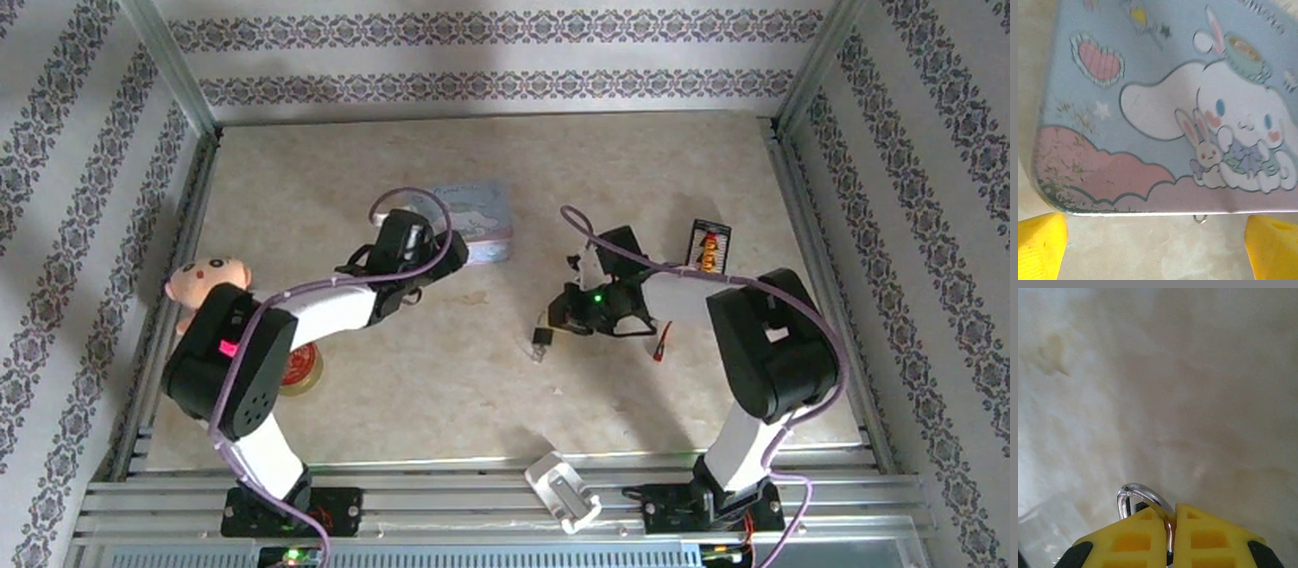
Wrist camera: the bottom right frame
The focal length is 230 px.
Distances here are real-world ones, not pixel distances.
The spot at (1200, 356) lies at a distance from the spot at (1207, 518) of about 57mm.
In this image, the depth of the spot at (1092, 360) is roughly 128mm.
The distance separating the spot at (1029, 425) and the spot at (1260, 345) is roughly 214mm.
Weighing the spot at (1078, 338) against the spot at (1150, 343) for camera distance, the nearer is the spot at (1150, 343).
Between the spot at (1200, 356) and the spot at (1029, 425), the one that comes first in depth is the spot at (1200, 356).
